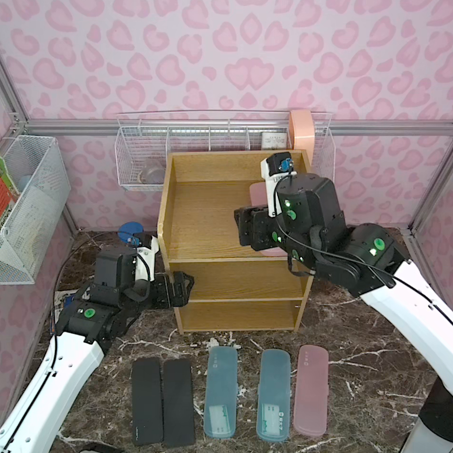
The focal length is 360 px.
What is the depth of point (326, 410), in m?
0.837
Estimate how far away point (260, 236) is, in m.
0.565
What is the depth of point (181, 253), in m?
0.748
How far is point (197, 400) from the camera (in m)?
0.867
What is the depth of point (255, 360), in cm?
93.0
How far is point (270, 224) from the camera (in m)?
0.558
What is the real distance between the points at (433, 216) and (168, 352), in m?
0.960
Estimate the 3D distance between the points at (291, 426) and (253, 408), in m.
0.095
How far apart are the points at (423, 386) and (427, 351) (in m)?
0.544
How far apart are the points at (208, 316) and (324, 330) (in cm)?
32.1
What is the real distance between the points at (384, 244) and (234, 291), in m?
0.469
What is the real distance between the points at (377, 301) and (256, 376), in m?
0.536
